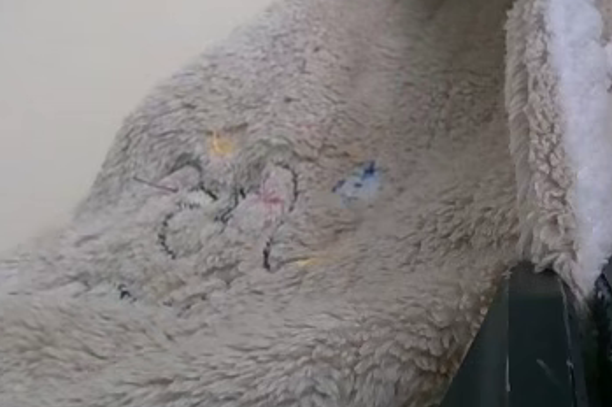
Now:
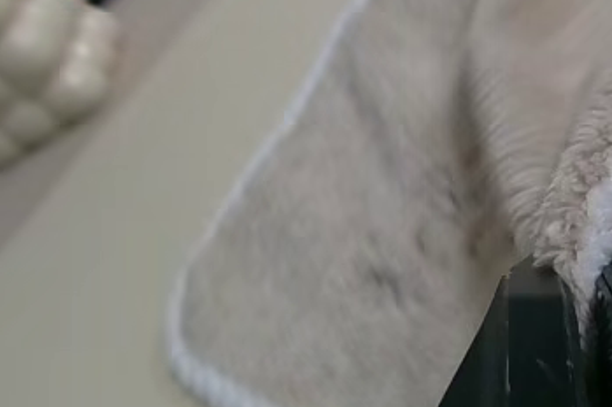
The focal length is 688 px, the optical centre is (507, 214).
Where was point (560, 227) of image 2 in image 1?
moved
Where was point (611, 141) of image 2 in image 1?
moved
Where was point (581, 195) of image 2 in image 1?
moved
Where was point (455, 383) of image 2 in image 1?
on the gripper
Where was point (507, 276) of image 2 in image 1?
on the gripper
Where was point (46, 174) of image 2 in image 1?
out of view
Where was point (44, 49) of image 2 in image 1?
out of view
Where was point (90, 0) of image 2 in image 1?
out of view
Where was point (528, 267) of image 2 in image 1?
on the gripper
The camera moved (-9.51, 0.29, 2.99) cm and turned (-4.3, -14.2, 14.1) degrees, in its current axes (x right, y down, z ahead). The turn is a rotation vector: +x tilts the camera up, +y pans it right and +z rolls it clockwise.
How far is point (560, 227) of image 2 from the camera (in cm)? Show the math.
In image 1: it moved, so can't triangulate
Estimated depth ≈ 8.6 cm
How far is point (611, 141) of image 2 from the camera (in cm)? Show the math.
In image 1: it moved, so can't triangulate
Estimated depth ≈ 9.8 cm
